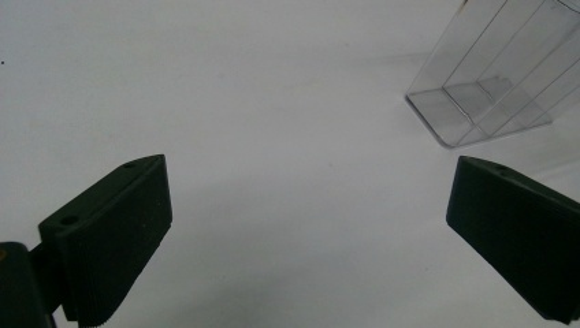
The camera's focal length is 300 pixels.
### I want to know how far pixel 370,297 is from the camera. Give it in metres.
0.150

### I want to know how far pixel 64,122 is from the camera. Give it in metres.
0.176

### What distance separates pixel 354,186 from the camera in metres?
0.186

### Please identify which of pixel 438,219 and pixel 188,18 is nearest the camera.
pixel 438,219

